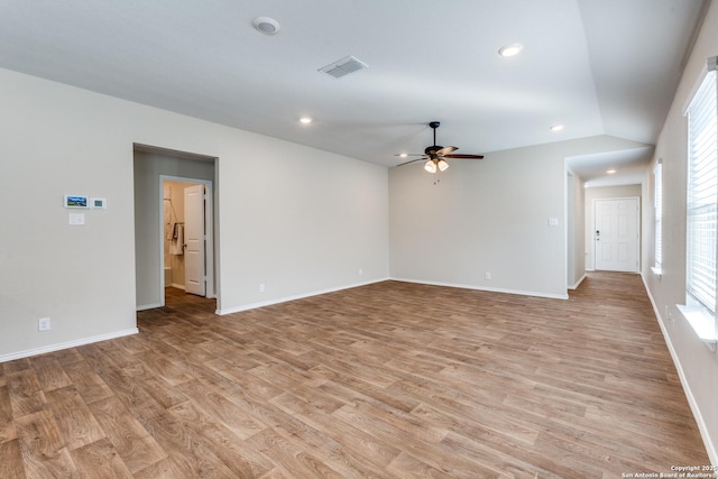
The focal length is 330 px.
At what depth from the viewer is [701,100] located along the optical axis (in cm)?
205

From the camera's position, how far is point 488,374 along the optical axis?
9.04ft

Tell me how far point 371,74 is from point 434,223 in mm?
4435

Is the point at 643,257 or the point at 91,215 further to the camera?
the point at 643,257

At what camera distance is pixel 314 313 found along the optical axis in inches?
189

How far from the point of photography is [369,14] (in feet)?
7.32

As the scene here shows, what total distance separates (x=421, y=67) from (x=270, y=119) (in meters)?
2.33

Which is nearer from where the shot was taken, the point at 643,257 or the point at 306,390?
the point at 306,390

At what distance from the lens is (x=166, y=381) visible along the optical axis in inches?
105

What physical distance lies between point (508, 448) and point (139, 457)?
204 cm

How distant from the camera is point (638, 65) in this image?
8.49ft

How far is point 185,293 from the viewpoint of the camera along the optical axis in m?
6.48

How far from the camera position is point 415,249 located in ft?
24.3

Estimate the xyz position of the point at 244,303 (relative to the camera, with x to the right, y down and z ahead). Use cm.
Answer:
(-176, 98, 500)

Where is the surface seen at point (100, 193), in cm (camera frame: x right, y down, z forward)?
(-292, -52, 369)

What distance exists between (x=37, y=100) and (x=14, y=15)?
129 centimetres

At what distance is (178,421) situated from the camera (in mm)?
2113

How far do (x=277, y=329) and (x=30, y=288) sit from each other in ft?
8.11

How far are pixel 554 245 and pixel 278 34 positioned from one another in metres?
5.41

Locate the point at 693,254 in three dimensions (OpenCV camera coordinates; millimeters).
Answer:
(2309, 101, 2248)

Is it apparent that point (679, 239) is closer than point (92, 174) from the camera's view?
Yes

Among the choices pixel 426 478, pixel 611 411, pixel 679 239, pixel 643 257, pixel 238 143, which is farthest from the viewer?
pixel 643 257

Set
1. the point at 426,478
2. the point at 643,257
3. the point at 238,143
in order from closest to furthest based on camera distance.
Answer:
the point at 426,478
the point at 238,143
the point at 643,257
